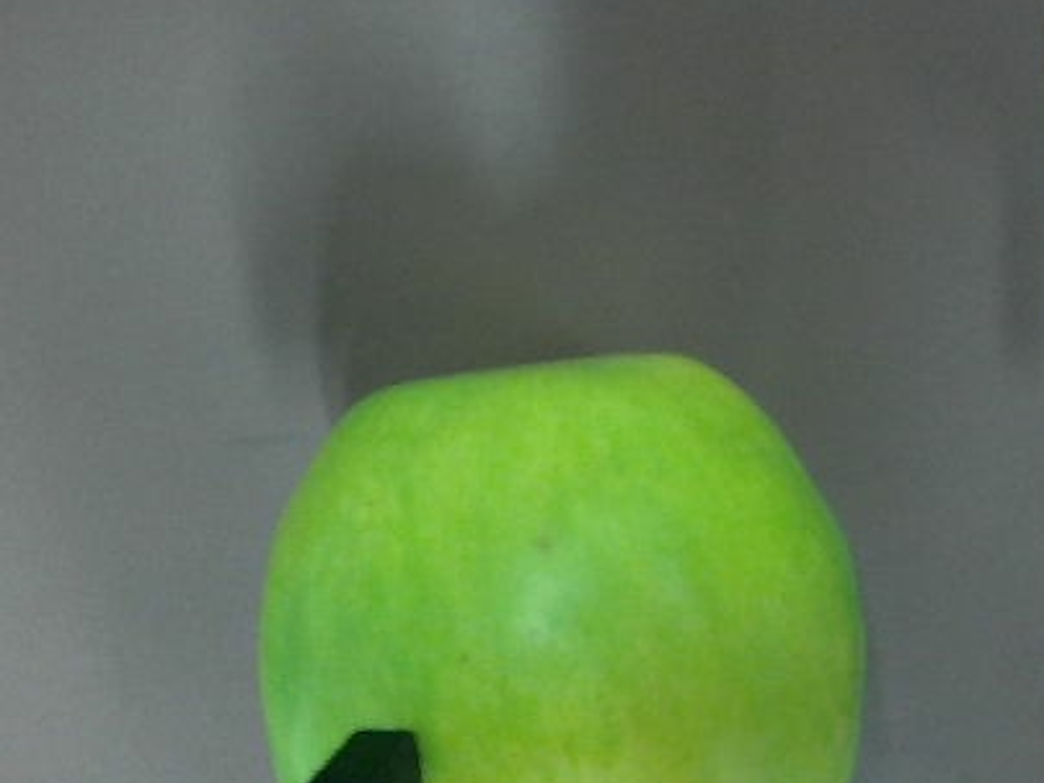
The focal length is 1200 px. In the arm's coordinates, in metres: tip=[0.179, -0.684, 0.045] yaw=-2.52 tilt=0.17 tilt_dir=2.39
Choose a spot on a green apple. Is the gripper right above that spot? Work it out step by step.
Green apple: at (572, 572)
Spot straight below the gripper: (761, 714)
Error right in the picture ~ -0.024 m
Error up in the picture ~ 0.023 m
Picture right, in the arm's axes = (cos(yaw), sin(yaw)) = (cos(-2.52), sin(-2.52)) = (-0.813, -0.582)
Picture up, in the arm's axes = (-sin(yaw), cos(yaw)) = (0.582, -0.813)
Move = error right * picture right + error up * picture up = -0.024 * (-0.813, -0.582) + 0.023 * (0.582, -0.813) = (0.033, -0.005) m
Target = tip + move = (0.179, -0.684) + (0.033, -0.005) = (0.212, -0.689) m
Length of the move = sqrt(0.033**2 + (-0.005)**2) = 0.033 m
Lined up (within 0.02 m)? 0.033 >= 0.02, so no
